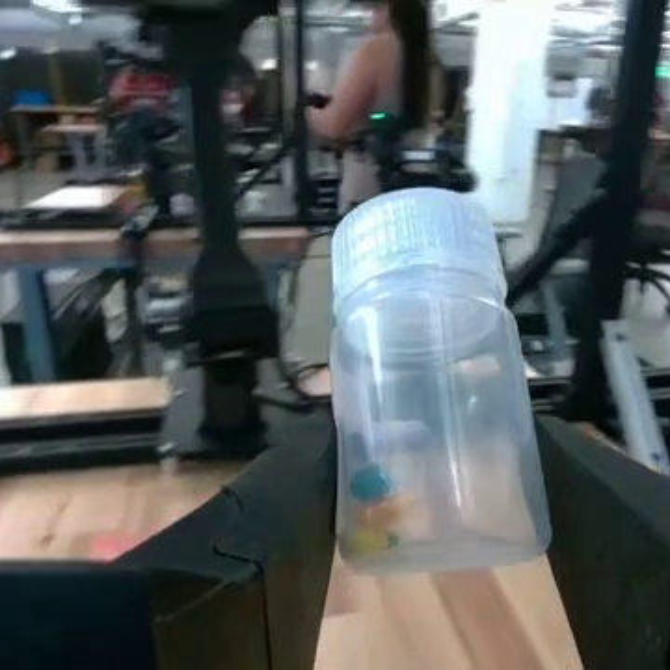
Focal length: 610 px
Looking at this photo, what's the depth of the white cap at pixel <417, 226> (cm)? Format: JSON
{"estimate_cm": 11.7}
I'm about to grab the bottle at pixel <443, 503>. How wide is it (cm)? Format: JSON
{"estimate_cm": 3.5}
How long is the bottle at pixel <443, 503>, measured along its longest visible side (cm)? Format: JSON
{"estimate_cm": 7.1}
